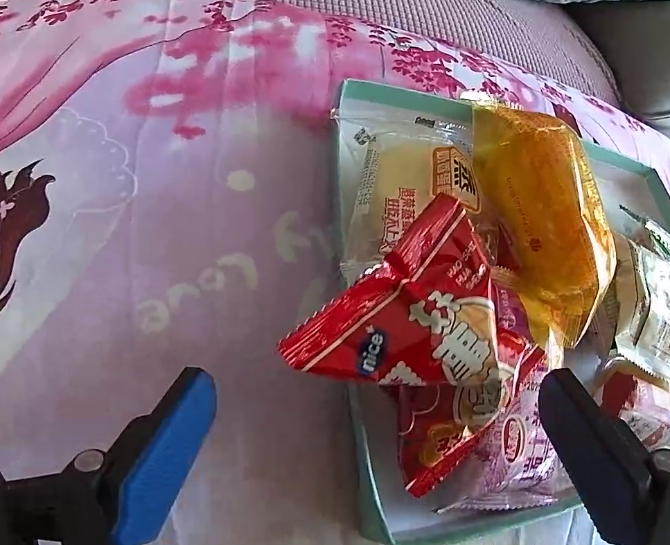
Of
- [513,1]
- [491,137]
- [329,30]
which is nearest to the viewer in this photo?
[491,137]

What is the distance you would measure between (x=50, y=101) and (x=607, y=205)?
399 millimetres

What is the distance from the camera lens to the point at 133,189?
188 mm

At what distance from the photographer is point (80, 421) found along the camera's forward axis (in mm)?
137

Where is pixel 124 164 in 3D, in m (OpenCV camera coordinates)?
(-0.108, -0.053, 0.193)

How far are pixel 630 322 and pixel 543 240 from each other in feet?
0.233

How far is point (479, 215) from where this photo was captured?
16.7cm

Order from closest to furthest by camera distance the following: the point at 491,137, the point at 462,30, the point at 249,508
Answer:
the point at 249,508 < the point at 491,137 < the point at 462,30

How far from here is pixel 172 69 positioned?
233mm

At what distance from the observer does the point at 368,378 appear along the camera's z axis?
0.368 ft

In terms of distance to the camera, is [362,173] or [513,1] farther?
[513,1]

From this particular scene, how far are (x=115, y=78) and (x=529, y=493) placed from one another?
1.026ft

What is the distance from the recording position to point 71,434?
0.133m

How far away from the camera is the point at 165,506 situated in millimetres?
73

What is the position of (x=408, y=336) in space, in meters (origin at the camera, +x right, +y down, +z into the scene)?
(0.020, 0.017, 0.113)

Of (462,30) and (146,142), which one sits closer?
(146,142)

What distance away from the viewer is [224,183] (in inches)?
8.02

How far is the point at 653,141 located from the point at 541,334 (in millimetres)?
400

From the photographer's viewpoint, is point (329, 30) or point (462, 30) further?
point (462, 30)

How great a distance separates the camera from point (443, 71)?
300mm

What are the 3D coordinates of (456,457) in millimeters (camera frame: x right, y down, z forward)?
(41, 64, 133)

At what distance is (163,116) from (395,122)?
0.450 ft

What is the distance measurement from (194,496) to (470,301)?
0.120 metres
